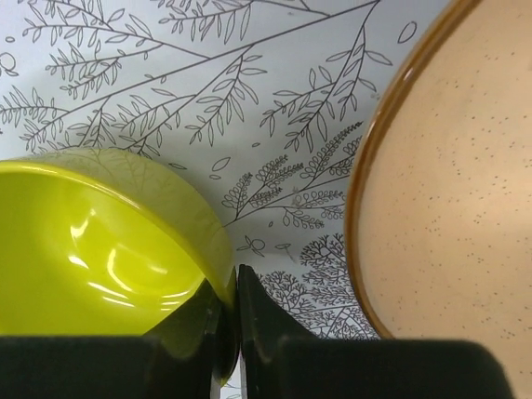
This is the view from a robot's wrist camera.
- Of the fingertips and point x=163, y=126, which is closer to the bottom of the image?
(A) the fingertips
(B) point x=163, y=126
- A
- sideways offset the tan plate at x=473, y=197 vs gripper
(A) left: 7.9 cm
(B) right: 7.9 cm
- B
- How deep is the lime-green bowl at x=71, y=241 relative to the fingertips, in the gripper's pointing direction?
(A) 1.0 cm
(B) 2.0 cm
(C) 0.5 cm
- B
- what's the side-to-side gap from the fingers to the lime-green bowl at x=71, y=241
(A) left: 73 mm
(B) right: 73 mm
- A
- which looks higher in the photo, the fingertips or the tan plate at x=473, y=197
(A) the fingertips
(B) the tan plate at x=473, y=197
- B
